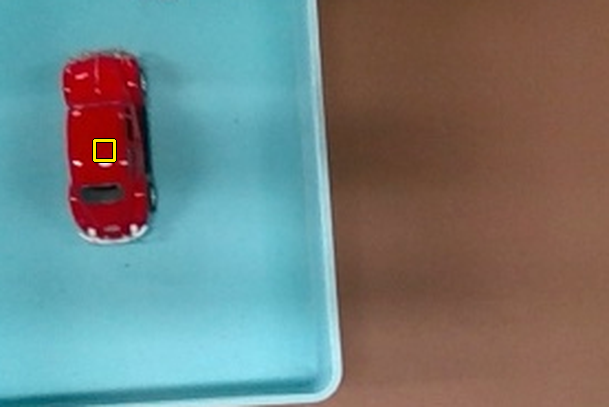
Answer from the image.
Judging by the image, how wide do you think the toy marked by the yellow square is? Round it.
4 centimeters.
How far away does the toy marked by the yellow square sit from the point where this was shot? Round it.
47 centimeters.
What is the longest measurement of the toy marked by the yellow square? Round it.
11 centimeters.
